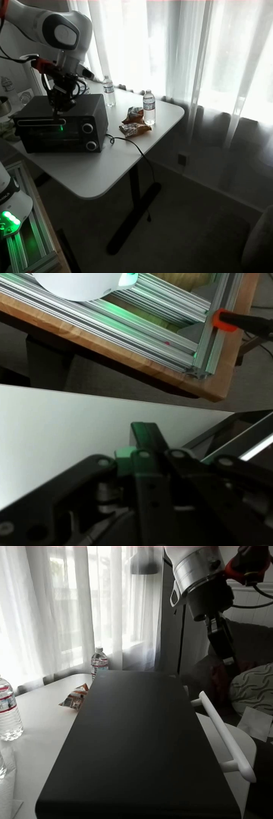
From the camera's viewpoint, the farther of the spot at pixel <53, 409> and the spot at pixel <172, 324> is the spot at pixel <172, 324>.
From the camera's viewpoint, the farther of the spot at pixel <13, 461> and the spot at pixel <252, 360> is the spot at pixel <252, 360>.
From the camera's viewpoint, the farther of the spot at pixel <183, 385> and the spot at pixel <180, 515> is the spot at pixel <183, 385>.
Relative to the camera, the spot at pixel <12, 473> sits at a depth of thirty-nine centimetres.
